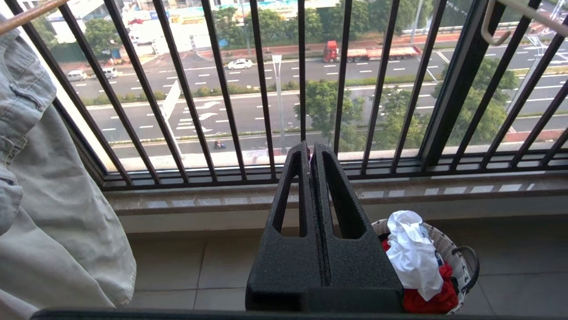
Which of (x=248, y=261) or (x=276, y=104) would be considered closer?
(x=276, y=104)

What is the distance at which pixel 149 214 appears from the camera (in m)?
1.304

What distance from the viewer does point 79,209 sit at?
0.646m

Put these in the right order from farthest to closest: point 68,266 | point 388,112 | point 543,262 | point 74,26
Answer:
point 543,262 → point 388,112 → point 74,26 → point 68,266

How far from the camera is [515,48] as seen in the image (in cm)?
87.2

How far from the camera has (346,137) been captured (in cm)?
115.3

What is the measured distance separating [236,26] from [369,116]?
1.844 ft

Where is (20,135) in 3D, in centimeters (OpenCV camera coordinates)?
(-43.0, -4.6, 46.8)

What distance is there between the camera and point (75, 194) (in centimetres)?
63.7

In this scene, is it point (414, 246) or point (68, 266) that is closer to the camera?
point (68, 266)

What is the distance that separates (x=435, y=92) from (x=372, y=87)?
0.779 ft

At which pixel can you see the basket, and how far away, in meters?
[448,248], 0.981 meters

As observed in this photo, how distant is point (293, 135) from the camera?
114.9 centimetres

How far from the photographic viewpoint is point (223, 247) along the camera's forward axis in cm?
141.3

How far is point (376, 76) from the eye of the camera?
944mm

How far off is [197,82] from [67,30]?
382 mm

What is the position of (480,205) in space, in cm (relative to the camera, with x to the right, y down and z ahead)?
(87.7, 18.3, 127.8)

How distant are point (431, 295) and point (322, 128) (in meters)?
0.654
